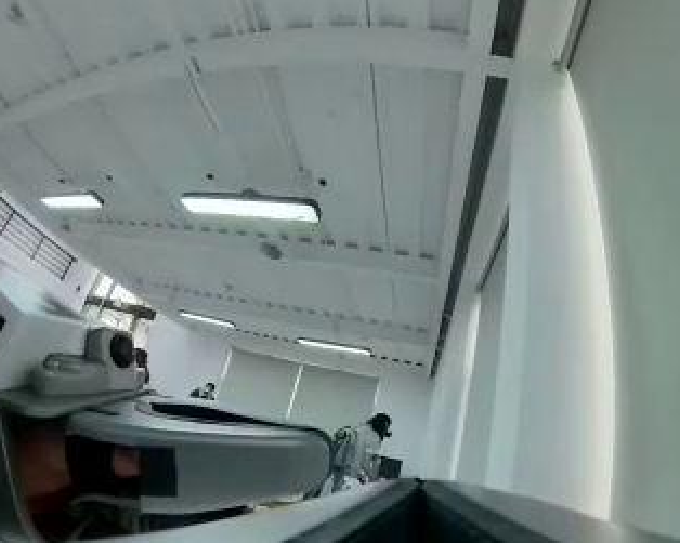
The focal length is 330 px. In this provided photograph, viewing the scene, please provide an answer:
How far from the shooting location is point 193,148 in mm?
2485

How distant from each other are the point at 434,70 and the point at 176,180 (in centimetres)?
239.2

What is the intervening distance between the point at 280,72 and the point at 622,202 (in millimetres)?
1834

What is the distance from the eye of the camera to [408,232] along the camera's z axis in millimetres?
2625

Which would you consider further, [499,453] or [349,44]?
[349,44]

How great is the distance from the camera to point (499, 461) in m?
0.494

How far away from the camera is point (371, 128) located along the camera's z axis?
1901 mm

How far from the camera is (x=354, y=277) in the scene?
3.535 m

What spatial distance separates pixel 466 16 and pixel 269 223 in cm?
235.0

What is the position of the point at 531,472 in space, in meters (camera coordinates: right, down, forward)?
(0.290, 0.320, 0.398)

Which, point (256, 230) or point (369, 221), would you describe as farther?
point (256, 230)

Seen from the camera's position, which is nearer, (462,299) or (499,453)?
(499,453)

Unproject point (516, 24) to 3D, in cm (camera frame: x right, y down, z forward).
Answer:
(65.1, -104.6, 106.5)

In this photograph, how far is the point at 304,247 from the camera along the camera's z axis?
3.183 m

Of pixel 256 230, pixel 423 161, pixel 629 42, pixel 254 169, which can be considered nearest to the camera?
pixel 629 42

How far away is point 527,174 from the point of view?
74.0cm

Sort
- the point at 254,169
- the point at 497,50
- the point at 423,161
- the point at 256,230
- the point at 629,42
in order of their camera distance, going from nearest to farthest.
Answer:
the point at 629,42 < the point at 497,50 < the point at 423,161 < the point at 254,169 < the point at 256,230

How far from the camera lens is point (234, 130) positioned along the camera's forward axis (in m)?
2.232

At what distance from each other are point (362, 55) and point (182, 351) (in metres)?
6.837

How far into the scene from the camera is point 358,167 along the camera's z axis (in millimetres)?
2207

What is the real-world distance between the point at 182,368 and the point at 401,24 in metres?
7.014

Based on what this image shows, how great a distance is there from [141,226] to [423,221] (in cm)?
335.6

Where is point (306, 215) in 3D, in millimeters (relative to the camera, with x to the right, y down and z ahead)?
(-232, -382, 2285)
